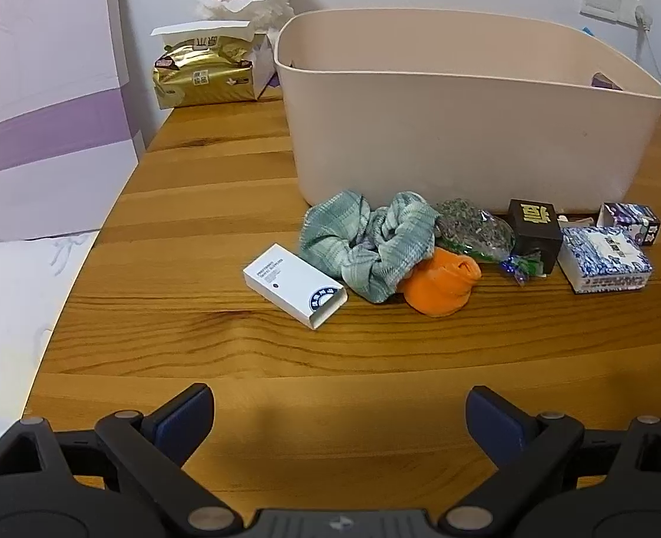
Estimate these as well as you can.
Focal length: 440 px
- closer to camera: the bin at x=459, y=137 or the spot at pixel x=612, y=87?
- the bin at x=459, y=137
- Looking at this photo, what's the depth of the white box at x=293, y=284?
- 26.2 cm
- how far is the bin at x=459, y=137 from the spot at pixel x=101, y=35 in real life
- 59.2 cm
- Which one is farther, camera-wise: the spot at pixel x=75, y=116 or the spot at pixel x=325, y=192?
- the spot at pixel x=75, y=116
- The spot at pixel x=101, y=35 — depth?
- 54.3 cm
